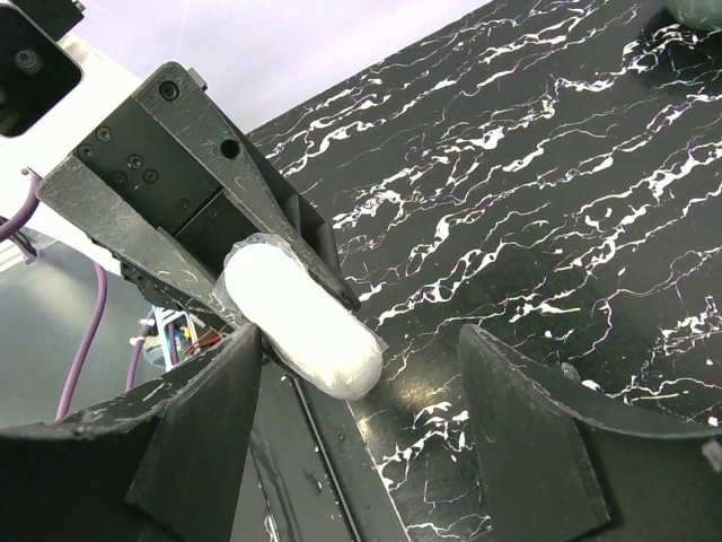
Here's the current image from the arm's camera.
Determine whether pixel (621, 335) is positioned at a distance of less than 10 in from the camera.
no
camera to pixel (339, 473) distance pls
15.7 in
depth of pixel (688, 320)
15.1 in
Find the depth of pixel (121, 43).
21.4 in
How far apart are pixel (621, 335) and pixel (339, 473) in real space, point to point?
11.1 in
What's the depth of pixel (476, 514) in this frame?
13.9 in
